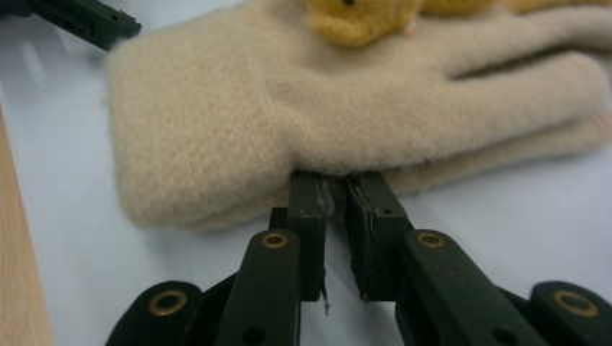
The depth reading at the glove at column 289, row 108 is 8.9 cm.
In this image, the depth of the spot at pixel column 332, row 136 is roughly 8.7 cm.
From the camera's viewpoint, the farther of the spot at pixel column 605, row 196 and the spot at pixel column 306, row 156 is the spot at pixel column 605, row 196.
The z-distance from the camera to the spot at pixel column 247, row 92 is 9.0 cm.
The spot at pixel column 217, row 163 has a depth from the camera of 8.3 cm.
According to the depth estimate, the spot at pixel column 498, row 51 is 9.8 cm from the camera.
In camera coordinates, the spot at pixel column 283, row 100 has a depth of 9.0 cm.
